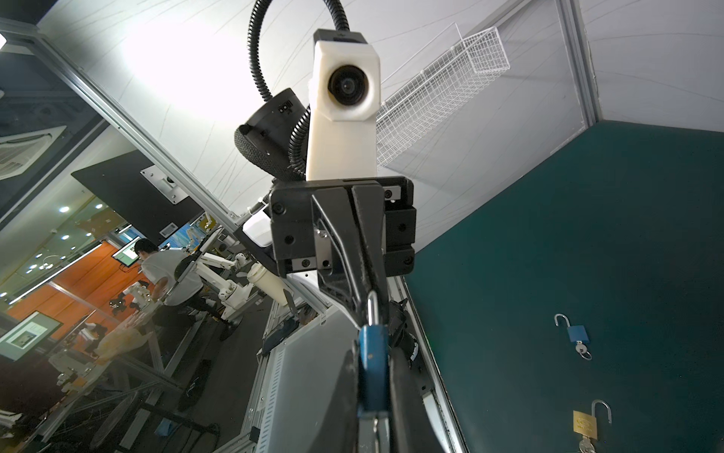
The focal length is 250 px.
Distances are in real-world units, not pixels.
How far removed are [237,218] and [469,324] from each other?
0.664m

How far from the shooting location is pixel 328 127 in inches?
6.06

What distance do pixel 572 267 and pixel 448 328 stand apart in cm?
27.1

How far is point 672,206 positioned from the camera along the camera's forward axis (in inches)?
18.41

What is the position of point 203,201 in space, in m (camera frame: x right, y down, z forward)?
(-0.464, -0.042, 0.686)

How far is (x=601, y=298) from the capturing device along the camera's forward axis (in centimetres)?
43.5

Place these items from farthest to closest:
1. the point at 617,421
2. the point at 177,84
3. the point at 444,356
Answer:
the point at 177,84, the point at 444,356, the point at 617,421

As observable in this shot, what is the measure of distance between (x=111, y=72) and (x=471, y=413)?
978 millimetres

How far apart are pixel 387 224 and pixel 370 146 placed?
5.4 cm

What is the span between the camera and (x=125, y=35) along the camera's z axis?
545 millimetres

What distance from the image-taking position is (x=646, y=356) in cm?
35.5

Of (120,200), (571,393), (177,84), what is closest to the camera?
(571,393)

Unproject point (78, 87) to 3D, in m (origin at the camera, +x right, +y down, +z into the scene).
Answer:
(-0.647, -0.266, 0.553)

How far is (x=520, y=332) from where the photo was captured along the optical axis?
47.3 centimetres

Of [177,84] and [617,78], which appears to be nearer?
[177,84]

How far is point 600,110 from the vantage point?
2.416ft

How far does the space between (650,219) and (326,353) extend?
2.597 feet

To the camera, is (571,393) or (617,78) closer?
(571,393)

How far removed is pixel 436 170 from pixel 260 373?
0.843m

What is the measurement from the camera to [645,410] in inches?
12.75

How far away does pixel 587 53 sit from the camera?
669 mm

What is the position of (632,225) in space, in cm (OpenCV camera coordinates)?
(49.2, 1.3, 48.7)

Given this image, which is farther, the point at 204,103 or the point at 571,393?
the point at 204,103
